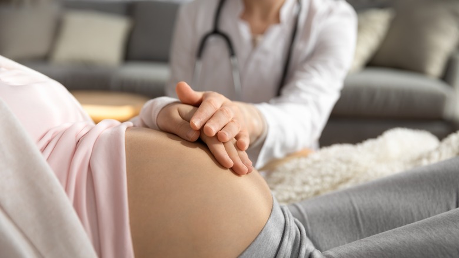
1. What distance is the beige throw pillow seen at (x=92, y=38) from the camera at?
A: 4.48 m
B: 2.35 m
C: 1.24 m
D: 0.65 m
A
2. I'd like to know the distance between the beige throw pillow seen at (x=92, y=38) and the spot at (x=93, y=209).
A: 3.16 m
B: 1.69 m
A
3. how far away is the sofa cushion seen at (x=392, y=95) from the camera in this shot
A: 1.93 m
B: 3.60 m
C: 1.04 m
B
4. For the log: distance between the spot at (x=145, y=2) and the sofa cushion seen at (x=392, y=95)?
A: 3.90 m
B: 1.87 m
B
